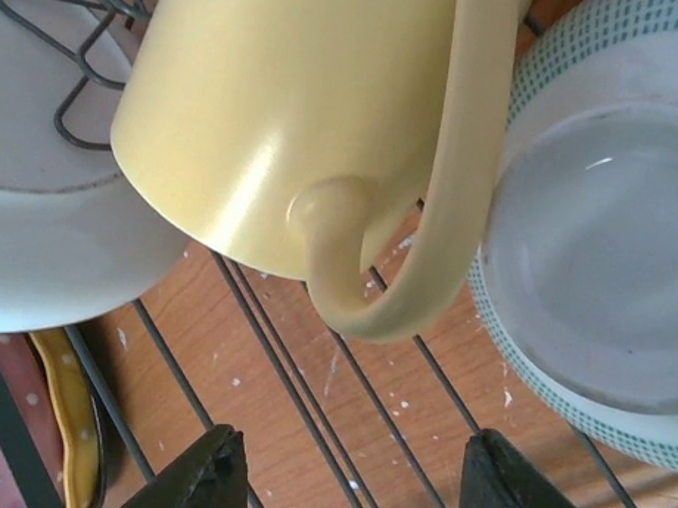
Seen from the camera, pixel (x=478, y=340) lies at a depth of 197 mm.
Seen from the camera, pixel (x=102, y=131) lies at a depth of 203 mm.
Seen from the camera, pixel (x=417, y=37) lies at a depth of 111 mm.
Seen from the camera, pixel (x=574, y=242) lies at a depth of 106 mm.
Seen from the camera, pixel (x=18, y=346) lies at a depth of 345 mm.
Seen from the camera, pixel (x=606, y=279) lies at a depth of 104 mm.
The picture puts pixel (x=46, y=504) at a depth of 187 mm.
